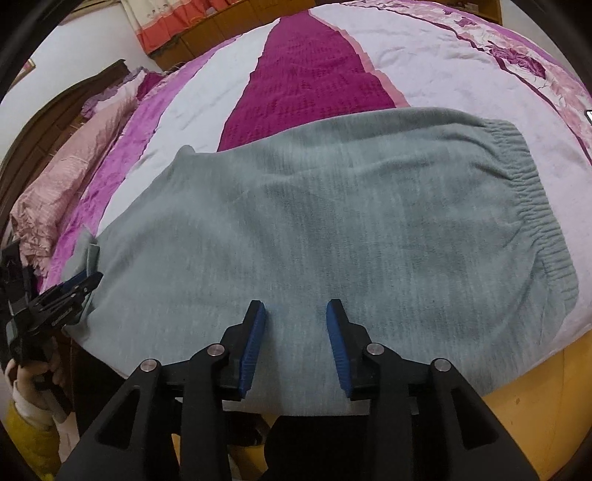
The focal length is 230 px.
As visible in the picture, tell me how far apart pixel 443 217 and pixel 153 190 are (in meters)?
0.26

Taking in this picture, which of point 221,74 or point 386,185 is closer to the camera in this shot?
point 386,185

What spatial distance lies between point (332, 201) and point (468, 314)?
0.295 ft

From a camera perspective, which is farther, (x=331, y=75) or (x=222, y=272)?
(x=331, y=75)

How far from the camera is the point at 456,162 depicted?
0.300ft

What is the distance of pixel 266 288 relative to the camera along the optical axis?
0.401 ft

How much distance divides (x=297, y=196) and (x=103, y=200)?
1.537 ft

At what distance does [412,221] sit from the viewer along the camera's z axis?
0.329 feet

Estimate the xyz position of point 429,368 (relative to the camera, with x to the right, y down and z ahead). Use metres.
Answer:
(0.048, 0.044, 0.064)

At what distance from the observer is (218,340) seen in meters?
0.12

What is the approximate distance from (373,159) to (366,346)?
0.10 metres

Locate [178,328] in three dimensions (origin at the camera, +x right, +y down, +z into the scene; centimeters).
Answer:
(-7.9, 5.4, 13.2)

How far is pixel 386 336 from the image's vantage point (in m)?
0.09

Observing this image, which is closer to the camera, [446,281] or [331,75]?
[446,281]

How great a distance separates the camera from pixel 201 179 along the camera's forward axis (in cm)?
17.5

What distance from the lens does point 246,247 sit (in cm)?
13.5

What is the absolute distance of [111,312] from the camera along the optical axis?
0.17 m

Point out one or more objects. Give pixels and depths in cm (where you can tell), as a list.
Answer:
- yellow sleeve (30, 436)
- grey sweatpants (332, 221): 11.8 cm
